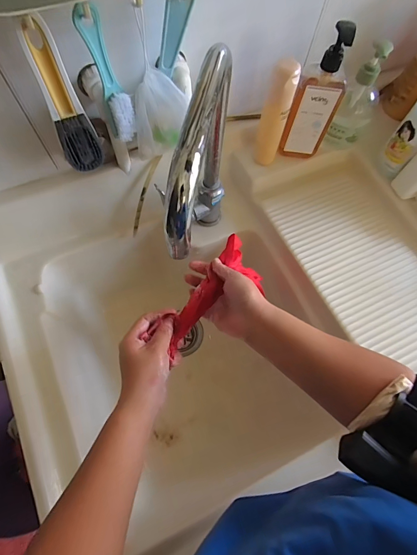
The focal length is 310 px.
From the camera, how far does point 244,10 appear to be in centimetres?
47.0

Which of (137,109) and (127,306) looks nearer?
(137,109)

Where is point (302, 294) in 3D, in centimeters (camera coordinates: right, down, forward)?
(16.3, 2.9, 53.2)

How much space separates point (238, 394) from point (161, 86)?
588 millimetres

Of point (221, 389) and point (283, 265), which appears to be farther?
point (221, 389)

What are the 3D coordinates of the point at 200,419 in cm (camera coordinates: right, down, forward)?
(-1.7, 30.5, 66.1)

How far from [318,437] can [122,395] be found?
1.451 ft

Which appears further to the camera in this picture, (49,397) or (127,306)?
(127,306)

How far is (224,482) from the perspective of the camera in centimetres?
60.6

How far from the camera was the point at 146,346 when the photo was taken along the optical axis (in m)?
0.353

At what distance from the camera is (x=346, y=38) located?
1.283ft

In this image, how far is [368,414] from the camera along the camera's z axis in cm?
29.7

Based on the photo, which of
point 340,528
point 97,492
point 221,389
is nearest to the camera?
point 340,528

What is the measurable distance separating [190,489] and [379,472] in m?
0.445

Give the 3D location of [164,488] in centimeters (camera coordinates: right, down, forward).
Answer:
(-8.5, 40.9, 59.6)

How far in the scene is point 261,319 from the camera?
0.359 m

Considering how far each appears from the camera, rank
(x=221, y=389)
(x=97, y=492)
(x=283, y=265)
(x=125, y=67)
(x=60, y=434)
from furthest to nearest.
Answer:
(x=221, y=389) → (x=283, y=265) → (x=60, y=434) → (x=125, y=67) → (x=97, y=492)

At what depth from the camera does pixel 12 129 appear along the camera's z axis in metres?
0.416

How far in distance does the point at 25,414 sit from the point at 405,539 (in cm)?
45.2

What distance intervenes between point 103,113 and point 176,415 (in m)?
0.577

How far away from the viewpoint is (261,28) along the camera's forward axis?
479 mm

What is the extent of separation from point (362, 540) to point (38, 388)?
17.03 inches

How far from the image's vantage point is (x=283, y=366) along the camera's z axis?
350mm
